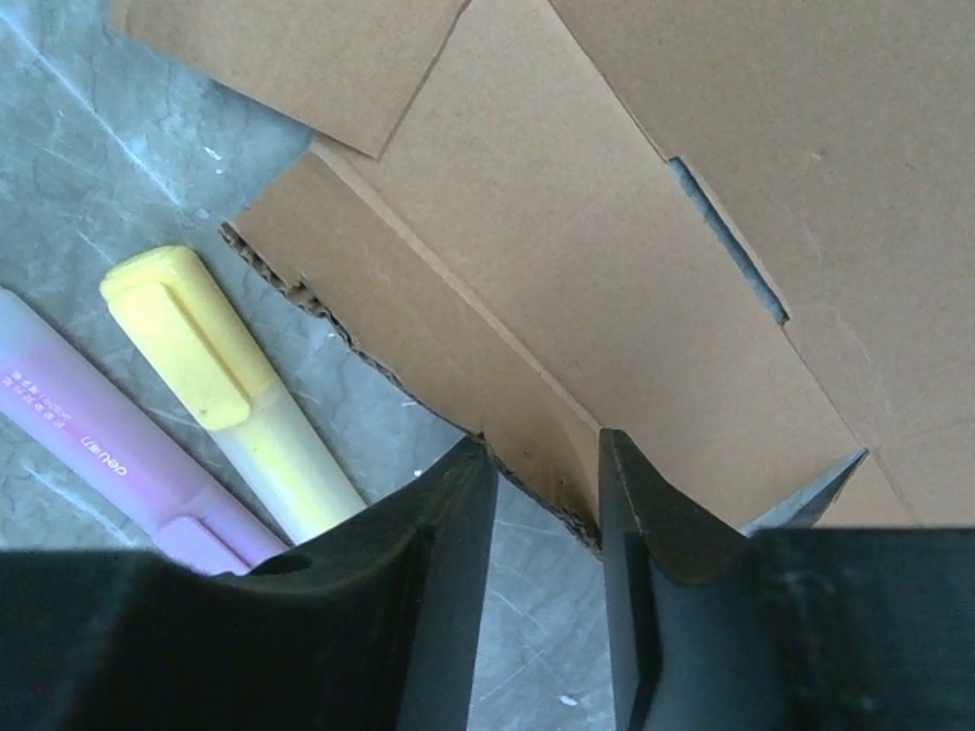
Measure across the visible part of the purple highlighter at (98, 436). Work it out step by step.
Real size ≈ 2.2 cm
Opposite edges: (72, 468), (128, 402)
Size in pixels = √((128 - 72)² + (468 - 402)²) = 87 px
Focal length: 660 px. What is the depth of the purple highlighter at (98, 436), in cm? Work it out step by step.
Distance from the camera = focal length × real size / size in pixels = 660 × 2.2 / 87 = 16.7 cm
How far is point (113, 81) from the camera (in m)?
0.147
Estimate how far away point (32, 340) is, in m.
0.160
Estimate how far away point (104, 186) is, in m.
0.156
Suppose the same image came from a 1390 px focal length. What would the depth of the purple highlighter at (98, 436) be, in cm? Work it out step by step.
Distance from the camera = focal length × real size / size in pixels = 1390 × 2.2 / 87 = 35.1 cm
